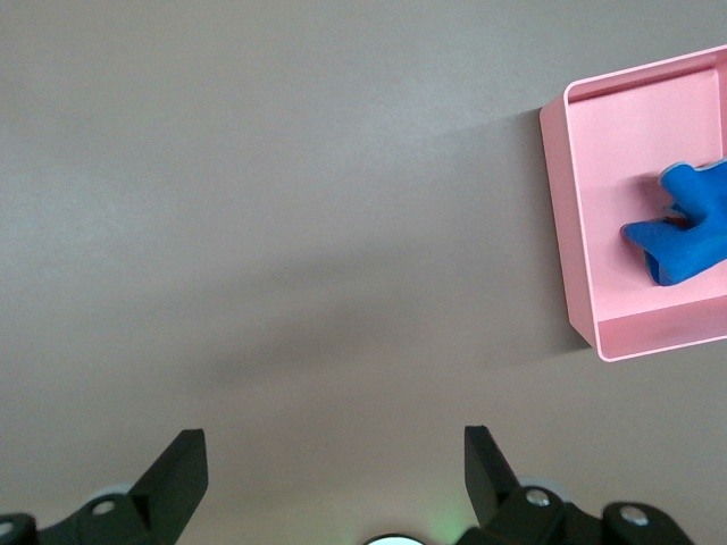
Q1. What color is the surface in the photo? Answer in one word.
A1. Gray

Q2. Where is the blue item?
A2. The blue item is inside the pink bin.

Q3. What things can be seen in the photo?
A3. A pink bin, a blue fabric-like item and the black gripper fingers are in view on a plain gray surface.

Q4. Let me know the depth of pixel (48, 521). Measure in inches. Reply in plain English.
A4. 27.7in or so.

